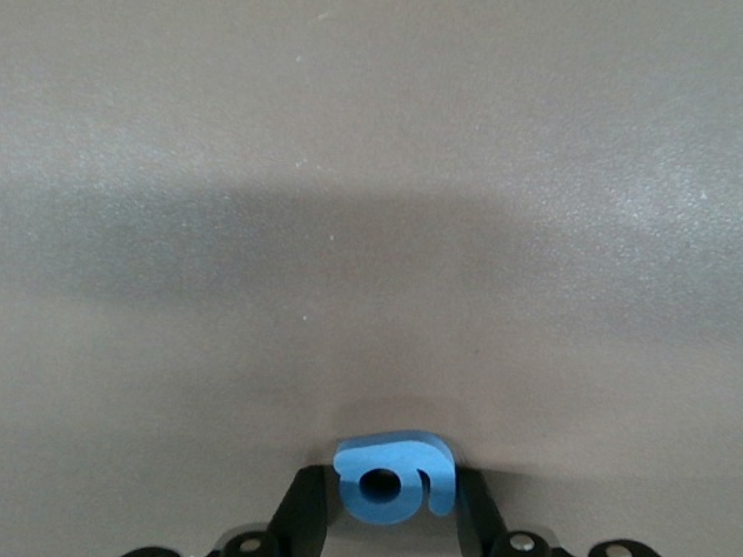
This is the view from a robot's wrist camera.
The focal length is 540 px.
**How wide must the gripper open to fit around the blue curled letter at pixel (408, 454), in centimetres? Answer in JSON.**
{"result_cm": 3.2}

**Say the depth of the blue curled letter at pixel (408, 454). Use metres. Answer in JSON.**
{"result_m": 0.144}

